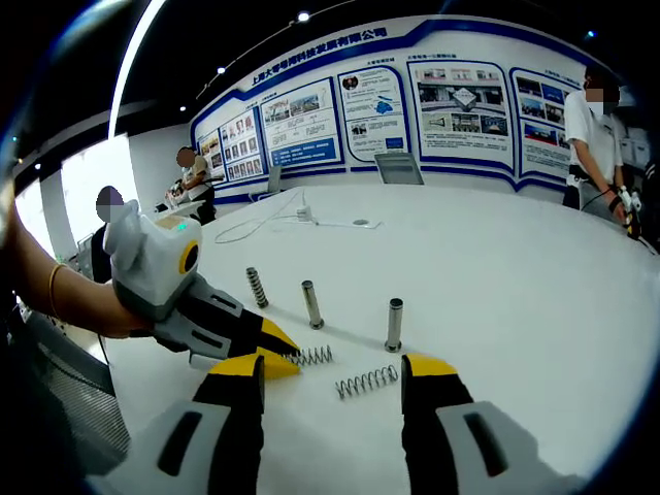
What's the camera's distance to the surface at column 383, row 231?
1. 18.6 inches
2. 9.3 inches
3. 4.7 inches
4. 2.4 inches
1. 18.6 inches
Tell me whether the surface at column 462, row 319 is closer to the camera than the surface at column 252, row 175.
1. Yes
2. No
1. Yes
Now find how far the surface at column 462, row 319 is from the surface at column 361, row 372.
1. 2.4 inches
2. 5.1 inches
2. 5.1 inches
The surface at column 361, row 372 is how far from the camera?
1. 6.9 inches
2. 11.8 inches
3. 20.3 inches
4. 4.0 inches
1. 6.9 inches
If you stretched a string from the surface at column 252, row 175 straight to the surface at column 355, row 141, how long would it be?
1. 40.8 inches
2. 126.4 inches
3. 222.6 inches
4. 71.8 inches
4. 71.8 inches
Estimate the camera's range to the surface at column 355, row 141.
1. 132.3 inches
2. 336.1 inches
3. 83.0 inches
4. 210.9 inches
3. 83.0 inches
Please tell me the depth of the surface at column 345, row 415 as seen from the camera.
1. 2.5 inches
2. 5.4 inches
2. 5.4 inches
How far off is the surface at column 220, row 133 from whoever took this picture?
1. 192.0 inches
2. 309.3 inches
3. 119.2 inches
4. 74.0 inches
3. 119.2 inches
